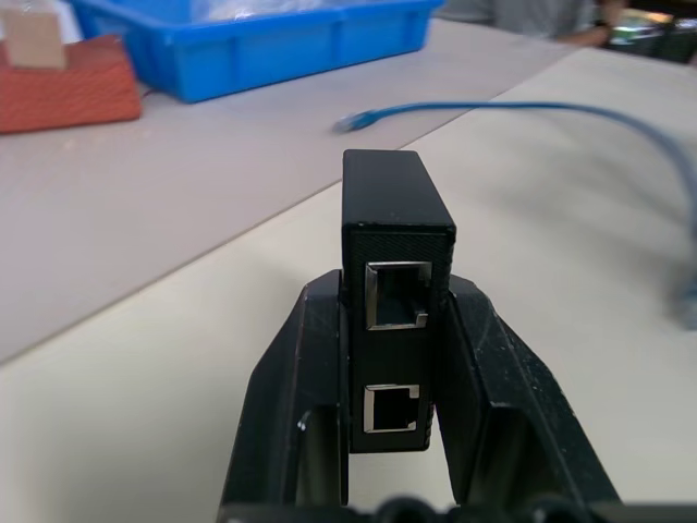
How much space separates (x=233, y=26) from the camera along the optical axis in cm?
31.8

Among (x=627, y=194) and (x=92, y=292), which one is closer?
(x=92, y=292)

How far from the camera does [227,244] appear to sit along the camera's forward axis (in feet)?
0.673

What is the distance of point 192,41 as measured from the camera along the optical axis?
306 millimetres

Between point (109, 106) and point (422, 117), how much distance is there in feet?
0.748

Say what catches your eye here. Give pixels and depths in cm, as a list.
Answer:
- box (398, 207): 7.6 cm

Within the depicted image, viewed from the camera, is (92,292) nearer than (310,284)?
No

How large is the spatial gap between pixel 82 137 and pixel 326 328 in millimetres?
294

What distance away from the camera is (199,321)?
0.166m

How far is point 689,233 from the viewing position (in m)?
0.231

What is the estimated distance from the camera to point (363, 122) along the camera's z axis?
0.317m

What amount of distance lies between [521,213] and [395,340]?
0.186 meters

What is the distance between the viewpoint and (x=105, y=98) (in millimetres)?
292

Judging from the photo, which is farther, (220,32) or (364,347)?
(220,32)

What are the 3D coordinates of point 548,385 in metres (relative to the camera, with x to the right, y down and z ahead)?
(0.030, 0.018, 0.064)

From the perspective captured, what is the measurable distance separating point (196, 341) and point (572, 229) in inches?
7.64

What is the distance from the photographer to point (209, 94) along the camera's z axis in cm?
34.5

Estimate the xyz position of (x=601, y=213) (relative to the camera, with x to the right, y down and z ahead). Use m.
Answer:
(0.144, -0.028, 0.242)
